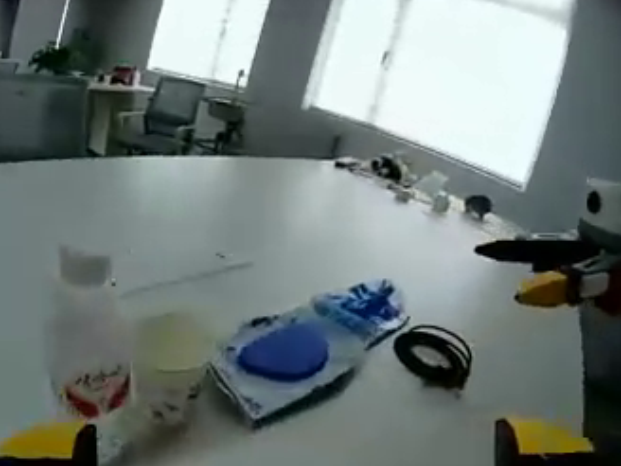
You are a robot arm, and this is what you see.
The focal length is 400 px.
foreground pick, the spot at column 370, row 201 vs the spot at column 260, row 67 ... spot at column 370, row 201
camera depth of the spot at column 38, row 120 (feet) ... 4.1
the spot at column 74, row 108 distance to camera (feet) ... 4.4
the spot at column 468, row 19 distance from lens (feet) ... 7.2
